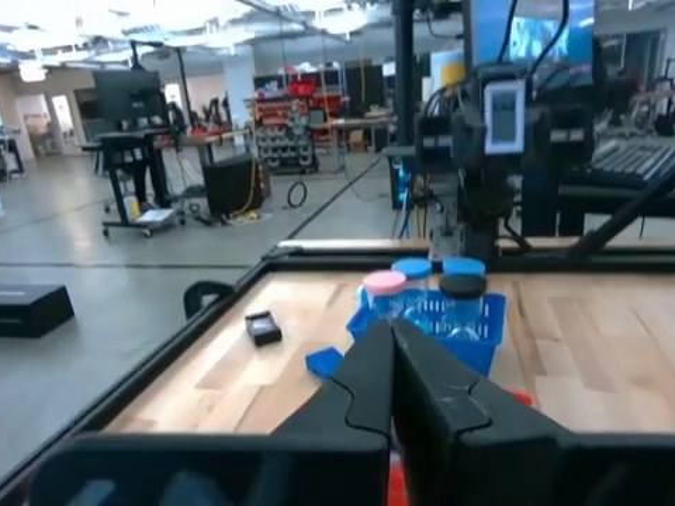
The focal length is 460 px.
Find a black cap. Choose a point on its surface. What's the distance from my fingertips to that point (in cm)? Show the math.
Where the fingertips would meet: pixel (390, 336), depth ≈ 11.0 cm
Black cap: pixel (464, 287), depth ≈ 43.1 cm
Forward = object depth - fingertip depth = 43.1 - 11.0 = 32.1 cm
Right of the fingertips ≈ 10.0 cm
Down from the fingertips ≈ 1.0 cm
Total distance = sqrt(forward^2 + right^2 + down^2) = sqrt(32.1^2 + 10.0^2 + 1.0^2) = 33.6 cm
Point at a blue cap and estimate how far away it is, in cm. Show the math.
Position in the image: (415, 267)
Edge pixels: (393, 269), (431, 269)
Span in pixels = 431 - 393 = 38 px
True span ≈ 4.0 cm
Distance = focal length * true span / span in pixels = 460 * 4.0 / 38 = 48.4 cm
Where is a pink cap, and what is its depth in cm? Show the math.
Position in the image: (383, 283)
Edge pixels: (363, 282), (405, 282)
Span in pixels = 405 - 363 = 42 px
True span ≈ 4.3 cm
Distance = focal length * true span / span in pixels = 460 * 4.3 / 42 = 47.1 cm
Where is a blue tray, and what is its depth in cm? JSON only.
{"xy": [474, 352], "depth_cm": 43.1}
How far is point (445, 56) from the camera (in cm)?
103.0
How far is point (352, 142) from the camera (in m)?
5.923
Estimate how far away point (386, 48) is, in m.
5.253
